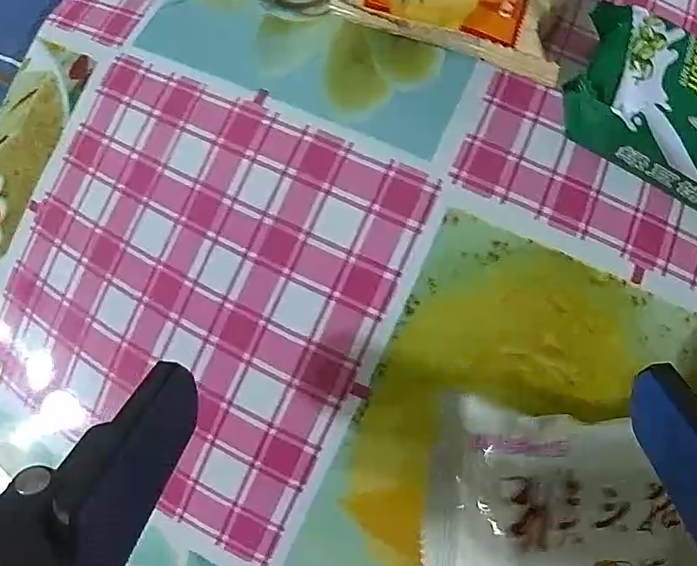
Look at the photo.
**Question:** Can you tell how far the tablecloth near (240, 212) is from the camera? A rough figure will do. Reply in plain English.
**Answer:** Looking through the camera, the tablecloth near (240, 212) is about 15 centimetres away.

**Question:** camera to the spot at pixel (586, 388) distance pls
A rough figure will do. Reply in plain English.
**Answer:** Relative to the camera, the spot at pixel (586, 388) sits at a depth of 14 centimetres.

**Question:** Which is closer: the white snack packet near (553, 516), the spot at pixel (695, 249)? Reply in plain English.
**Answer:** Between the white snack packet near (553, 516) and the spot at pixel (695, 249), the one closer to the camera is the white snack packet near (553, 516).

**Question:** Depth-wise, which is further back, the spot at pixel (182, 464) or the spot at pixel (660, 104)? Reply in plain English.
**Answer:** Comparing the spot at pixel (182, 464) with the spot at pixel (660, 104), the object at greater depth is the spot at pixel (182, 464).

